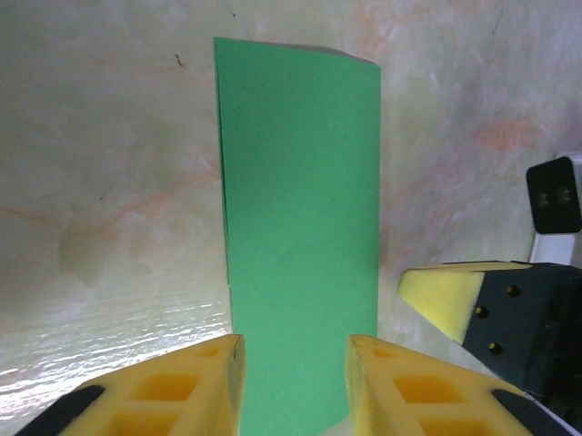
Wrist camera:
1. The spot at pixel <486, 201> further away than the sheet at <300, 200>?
yes
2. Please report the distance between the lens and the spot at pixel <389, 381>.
roughly 66 millimetres
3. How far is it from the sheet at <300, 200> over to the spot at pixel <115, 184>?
roughly 82 millimetres
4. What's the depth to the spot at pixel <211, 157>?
roughly 137 millimetres
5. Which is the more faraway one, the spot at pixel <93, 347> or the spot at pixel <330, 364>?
the spot at pixel <330, 364>
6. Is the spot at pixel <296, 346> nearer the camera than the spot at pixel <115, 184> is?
no
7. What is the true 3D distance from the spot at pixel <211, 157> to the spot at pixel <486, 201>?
roughly 271 millimetres
